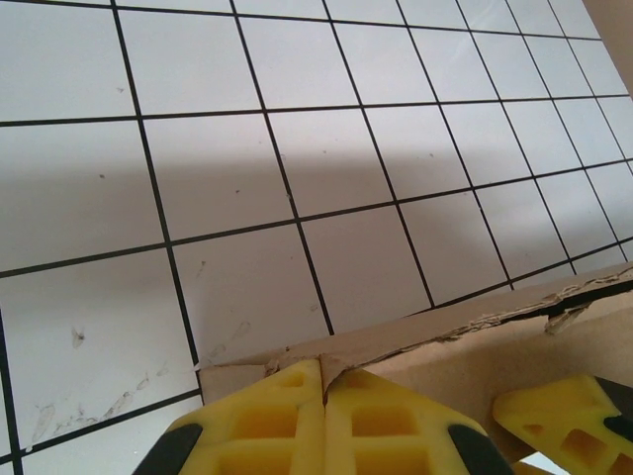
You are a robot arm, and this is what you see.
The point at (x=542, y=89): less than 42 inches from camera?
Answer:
Yes.
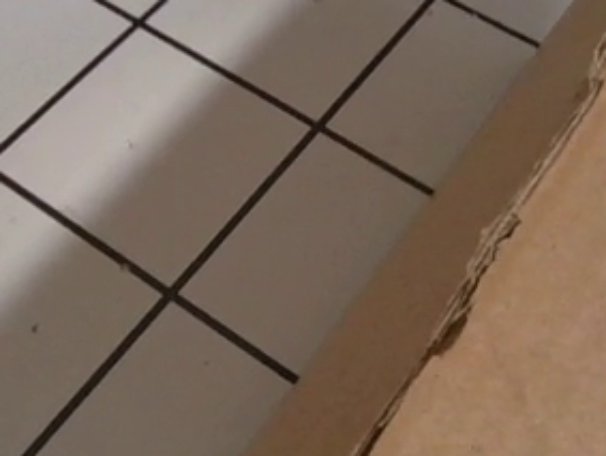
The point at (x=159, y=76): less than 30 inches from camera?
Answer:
Yes.
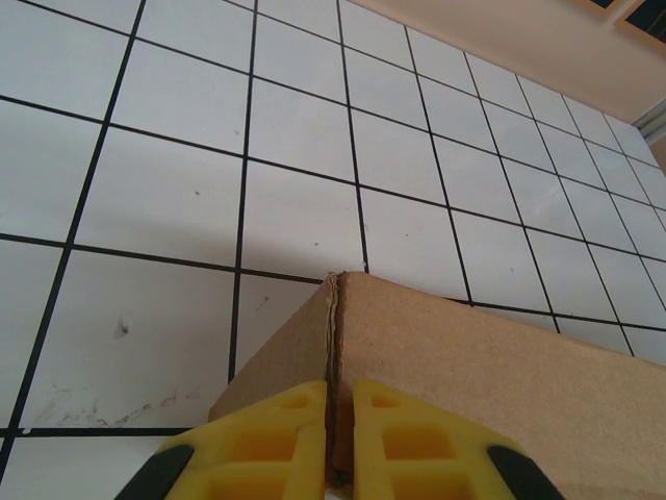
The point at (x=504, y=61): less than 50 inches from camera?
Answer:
Yes.
